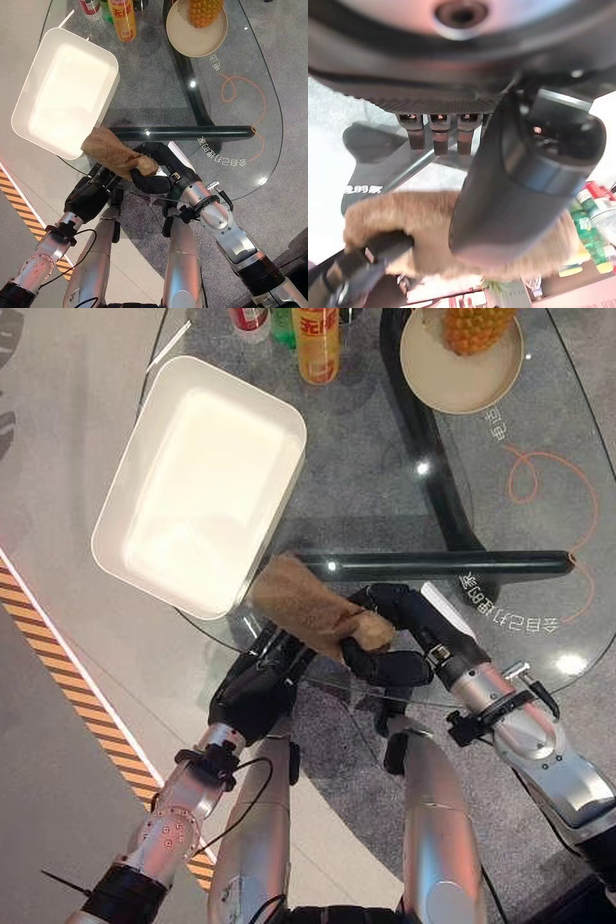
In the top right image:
- farther target (the point at <382, 116>, the point at <367, 227>): point at <382, 116>
- farther target (the point at <427, 110>, the point at <315, 115>): point at <315, 115>
- viewer distance to the point at <528, 230> (mm): 72
- camera range to the point at <541, 214> (mm): 65
- the point at <559, 206> depth (from camera) (mm): 63
